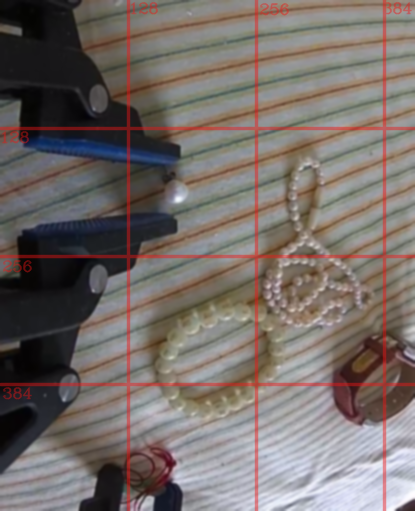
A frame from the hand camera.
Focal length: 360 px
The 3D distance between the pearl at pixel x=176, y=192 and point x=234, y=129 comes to 32 mm.
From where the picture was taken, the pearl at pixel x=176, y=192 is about 124 mm away.
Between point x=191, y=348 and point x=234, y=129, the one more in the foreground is point x=234, y=129.
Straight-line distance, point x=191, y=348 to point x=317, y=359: 67 mm.
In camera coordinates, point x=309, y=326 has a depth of 163 mm.
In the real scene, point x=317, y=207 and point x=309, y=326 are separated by 57 mm, point to point.
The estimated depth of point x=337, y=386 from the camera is 181 mm.
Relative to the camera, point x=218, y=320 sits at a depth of 149 mm.
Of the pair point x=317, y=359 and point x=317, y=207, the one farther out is point x=317, y=359.
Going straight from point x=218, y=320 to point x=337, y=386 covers 85 mm.
